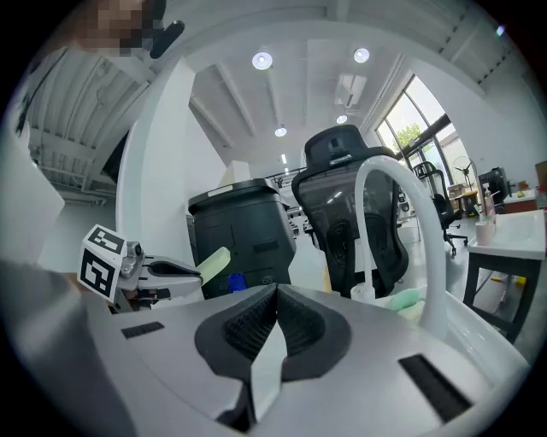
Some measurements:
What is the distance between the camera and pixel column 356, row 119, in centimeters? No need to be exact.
450 cm

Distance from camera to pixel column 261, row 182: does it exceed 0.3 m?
Yep

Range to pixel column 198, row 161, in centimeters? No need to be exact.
219 cm

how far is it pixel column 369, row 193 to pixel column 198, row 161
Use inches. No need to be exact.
109 in

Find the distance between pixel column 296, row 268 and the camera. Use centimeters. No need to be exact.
25 cm

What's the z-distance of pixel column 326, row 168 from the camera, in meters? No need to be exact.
0.54 m

